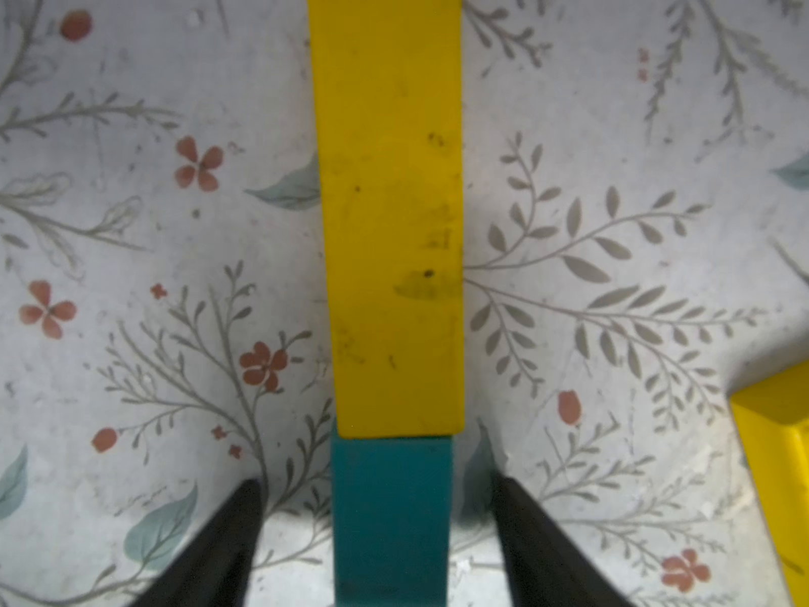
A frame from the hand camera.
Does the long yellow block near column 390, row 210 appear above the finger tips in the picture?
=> yes
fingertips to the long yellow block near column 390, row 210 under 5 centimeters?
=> no
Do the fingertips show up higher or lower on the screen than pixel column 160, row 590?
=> higher
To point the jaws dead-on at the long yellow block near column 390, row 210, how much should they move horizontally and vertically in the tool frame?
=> right: 0.3 centimeters; up: 7.3 centimeters
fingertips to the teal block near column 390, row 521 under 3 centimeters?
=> yes
